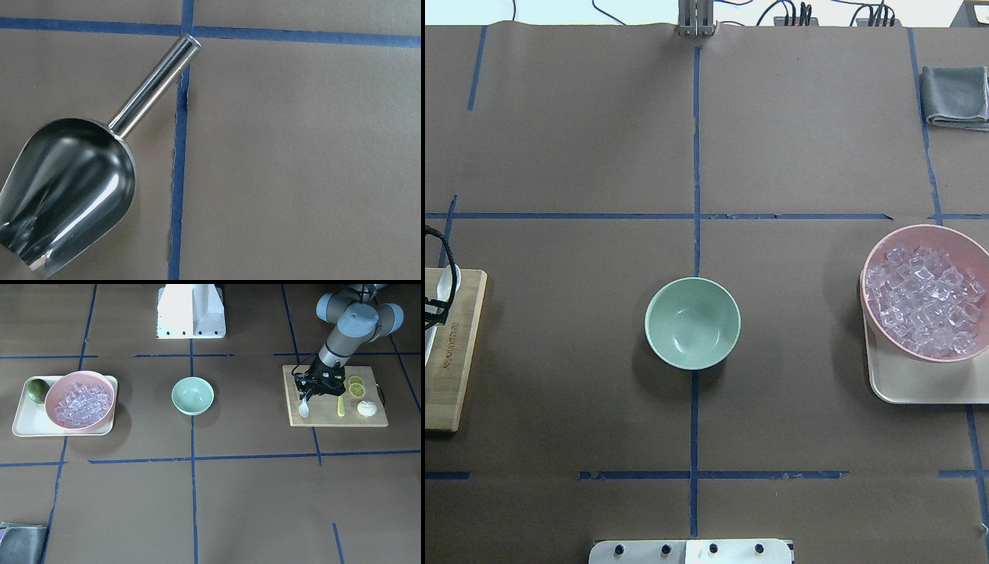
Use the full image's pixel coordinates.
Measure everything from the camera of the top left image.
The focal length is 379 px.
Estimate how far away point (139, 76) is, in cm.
34.7
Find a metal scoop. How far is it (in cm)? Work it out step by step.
Pixel: (64, 194)
Edges: (13, 252), (194, 38)
Size in the image = sqrt((194 - 13)^2 + (252 - 38)^2) = 280 px
True size: about 23.1 cm
Distance = focal length * true size / size in the image = 379 * 23.1 / 280 = 31.3 cm
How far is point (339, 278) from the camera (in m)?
0.34
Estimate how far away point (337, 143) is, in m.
0.34
